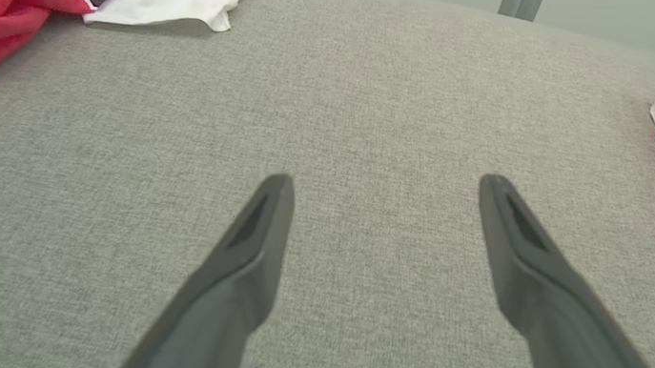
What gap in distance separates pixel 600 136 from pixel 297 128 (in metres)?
0.194

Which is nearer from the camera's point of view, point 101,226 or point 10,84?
point 101,226

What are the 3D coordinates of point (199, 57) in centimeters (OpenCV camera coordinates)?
(-7.7, -7.7, 28.6)

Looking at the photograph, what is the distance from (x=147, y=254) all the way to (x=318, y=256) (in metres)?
0.069

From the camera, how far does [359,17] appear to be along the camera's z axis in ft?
1.177

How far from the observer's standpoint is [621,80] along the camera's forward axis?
34.4 centimetres

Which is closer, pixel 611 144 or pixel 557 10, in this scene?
pixel 611 144

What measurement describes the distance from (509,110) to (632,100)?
4.61 inches

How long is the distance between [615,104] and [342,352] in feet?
0.895

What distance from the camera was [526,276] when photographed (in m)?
0.081

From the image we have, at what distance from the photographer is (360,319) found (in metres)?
0.185

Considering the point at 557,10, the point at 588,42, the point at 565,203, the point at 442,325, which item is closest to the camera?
the point at 442,325

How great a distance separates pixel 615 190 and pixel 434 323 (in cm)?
14.6

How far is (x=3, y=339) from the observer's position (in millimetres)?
169

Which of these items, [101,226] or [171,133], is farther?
[171,133]

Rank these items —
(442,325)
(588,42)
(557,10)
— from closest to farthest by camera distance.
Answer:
(442,325), (588,42), (557,10)

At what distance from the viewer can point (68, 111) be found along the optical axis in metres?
0.241

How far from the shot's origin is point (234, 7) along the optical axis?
1.108 feet

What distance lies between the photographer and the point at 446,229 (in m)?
0.217

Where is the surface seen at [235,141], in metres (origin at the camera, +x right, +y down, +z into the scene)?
(-0.046, -0.022, 0.240)

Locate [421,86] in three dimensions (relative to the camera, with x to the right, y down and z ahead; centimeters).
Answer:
(6.2, -6.4, 29.6)

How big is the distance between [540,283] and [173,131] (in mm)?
202

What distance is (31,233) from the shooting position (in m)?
0.195
